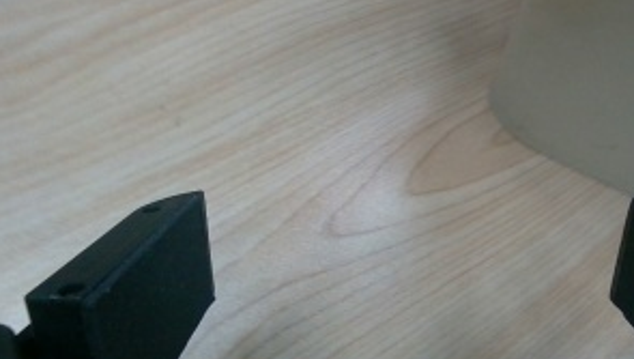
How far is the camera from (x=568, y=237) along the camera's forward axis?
13.3 cm

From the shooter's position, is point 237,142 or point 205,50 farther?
point 205,50

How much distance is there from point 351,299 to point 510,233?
5.3 centimetres

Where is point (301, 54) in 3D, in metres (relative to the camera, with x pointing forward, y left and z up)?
(0.177, 0.005, 0.046)

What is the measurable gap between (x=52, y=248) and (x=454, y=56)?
0.491 feet

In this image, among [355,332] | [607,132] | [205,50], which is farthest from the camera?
[205,50]

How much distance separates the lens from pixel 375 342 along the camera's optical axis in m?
0.11

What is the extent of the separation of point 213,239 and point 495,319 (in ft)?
0.26

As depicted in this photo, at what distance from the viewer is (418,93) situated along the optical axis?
0.17m

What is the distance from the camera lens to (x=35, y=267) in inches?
4.83

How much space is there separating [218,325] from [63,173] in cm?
6.6

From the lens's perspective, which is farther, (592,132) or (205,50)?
(205,50)

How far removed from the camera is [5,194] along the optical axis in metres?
0.14

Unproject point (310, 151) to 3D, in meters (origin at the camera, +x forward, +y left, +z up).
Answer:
(0.149, 0.001, 0.009)

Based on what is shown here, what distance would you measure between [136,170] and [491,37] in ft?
0.48

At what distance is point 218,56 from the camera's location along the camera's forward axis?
174 mm

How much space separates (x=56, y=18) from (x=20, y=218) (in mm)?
87

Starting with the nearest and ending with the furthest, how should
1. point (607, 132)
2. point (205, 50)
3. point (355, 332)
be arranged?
point (355, 332)
point (607, 132)
point (205, 50)

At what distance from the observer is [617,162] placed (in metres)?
0.15

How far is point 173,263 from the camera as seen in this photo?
0.08 metres

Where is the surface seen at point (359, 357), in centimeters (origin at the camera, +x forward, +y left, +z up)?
(11.0, -1.1, -4.3)

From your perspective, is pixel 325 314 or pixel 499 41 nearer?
pixel 325 314

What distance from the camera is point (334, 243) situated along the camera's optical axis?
12.9cm
